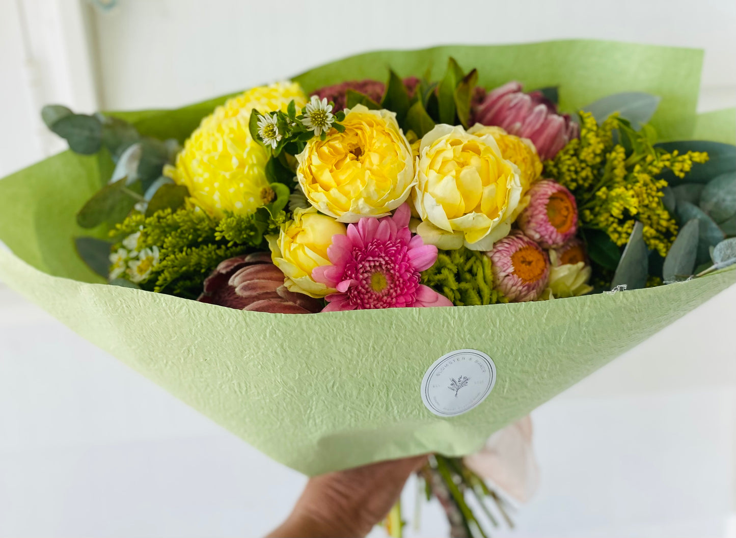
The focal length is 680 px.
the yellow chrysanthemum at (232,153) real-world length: 10.3 cm
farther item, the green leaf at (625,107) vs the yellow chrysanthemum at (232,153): the green leaf
